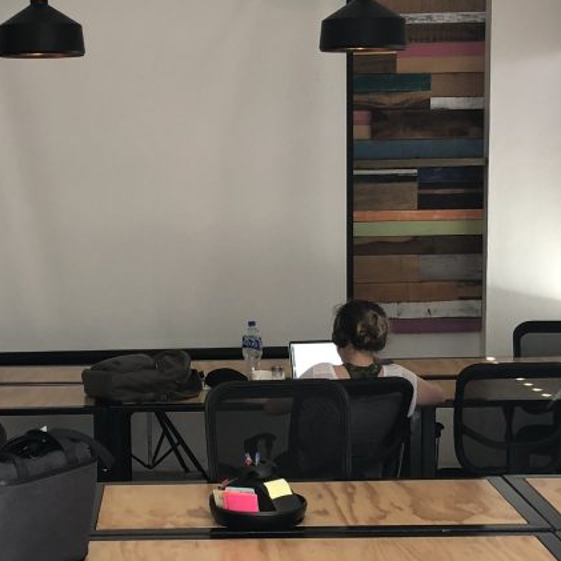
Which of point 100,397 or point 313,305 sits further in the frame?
point 313,305

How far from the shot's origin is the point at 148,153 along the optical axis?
776cm

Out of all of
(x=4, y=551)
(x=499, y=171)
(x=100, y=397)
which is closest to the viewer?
(x=4, y=551)

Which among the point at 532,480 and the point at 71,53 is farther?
the point at 71,53

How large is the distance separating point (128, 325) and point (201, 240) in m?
0.62

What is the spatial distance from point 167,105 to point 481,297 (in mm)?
2025

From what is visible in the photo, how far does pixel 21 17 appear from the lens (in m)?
5.95

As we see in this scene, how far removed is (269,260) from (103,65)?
54.2 inches

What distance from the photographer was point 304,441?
176 inches

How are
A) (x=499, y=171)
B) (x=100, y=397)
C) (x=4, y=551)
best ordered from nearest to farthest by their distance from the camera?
(x=4, y=551)
(x=100, y=397)
(x=499, y=171)

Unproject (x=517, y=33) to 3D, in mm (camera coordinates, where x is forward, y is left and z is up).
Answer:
(7648, -1234, 1282)

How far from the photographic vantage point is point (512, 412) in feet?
17.5

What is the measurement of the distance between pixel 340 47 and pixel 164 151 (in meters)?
1.88

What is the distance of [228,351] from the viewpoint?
782cm

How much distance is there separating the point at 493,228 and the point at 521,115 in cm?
61

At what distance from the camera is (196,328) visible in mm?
7854

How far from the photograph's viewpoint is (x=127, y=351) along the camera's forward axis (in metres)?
7.87

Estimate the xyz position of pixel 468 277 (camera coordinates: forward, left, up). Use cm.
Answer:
(801, -104, 1)

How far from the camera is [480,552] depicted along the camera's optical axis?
3.39 meters

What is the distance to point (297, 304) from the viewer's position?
785cm

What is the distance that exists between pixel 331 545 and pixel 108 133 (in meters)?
4.64

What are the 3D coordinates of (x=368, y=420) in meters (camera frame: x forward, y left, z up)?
(4.64, -0.29, -0.46)

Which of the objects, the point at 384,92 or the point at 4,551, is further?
the point at 384,92
